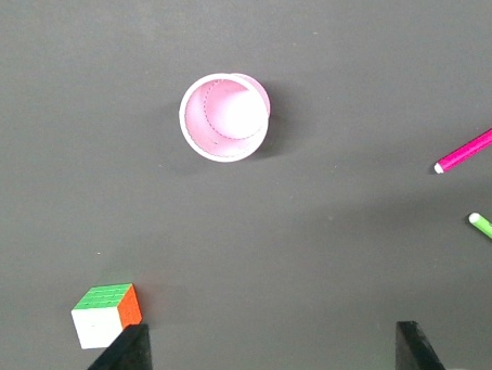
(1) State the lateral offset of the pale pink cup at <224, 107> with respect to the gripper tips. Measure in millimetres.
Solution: 84 mm to the left
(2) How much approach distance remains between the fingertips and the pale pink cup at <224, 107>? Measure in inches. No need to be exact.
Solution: 14 in
